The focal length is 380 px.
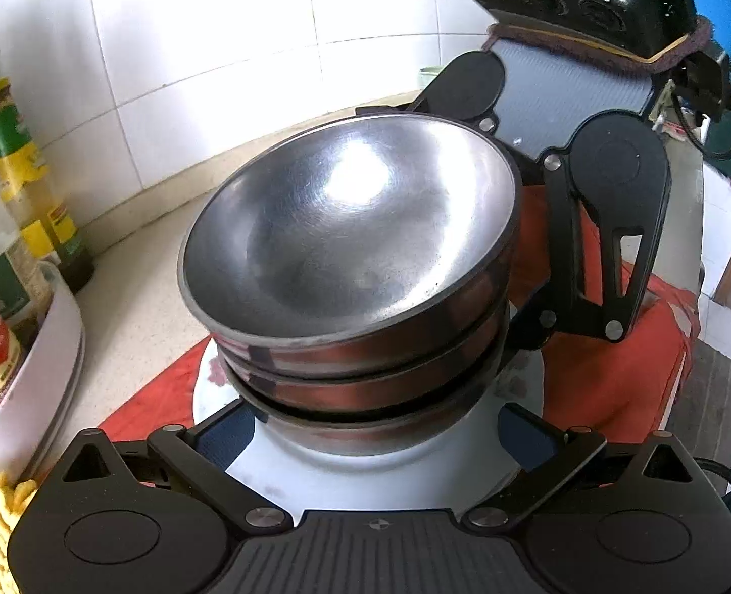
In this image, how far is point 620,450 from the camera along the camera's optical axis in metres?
0.075

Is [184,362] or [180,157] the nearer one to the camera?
[184,362]

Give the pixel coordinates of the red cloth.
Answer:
(628, 360)

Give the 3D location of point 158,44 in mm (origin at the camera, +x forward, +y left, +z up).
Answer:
(286, 221, 269)

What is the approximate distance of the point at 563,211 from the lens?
12.2 centimetres

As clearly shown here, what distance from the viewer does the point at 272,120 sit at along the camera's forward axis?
1.379 feet

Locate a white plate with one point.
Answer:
[380, 477]

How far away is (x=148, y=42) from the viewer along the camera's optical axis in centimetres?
27.7

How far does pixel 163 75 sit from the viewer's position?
30.8 cm

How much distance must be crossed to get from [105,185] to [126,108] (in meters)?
0.084

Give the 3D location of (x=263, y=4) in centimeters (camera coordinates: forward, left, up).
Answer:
(33.6, 12.5, 35.0)

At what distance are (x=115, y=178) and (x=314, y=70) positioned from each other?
0.278 metres

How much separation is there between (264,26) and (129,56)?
0.165 metres

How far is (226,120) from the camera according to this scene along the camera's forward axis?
38.2 centimetres

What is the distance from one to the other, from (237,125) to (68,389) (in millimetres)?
335

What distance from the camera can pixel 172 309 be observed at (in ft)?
0.871

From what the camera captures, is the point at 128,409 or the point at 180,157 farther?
the point at 180,157

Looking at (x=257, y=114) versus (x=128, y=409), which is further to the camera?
(x=257, y=114)

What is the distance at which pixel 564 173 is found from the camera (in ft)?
0.388
